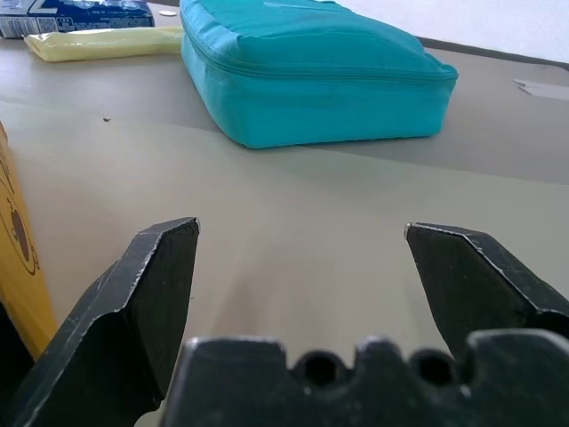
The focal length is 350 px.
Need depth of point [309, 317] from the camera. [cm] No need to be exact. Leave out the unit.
12
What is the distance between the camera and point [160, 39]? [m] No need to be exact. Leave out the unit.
0.33
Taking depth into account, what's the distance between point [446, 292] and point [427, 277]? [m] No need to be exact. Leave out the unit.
0.01
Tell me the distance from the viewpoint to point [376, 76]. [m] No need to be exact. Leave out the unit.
0.22
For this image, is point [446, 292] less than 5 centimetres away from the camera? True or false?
False.
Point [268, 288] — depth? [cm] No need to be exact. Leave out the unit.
13
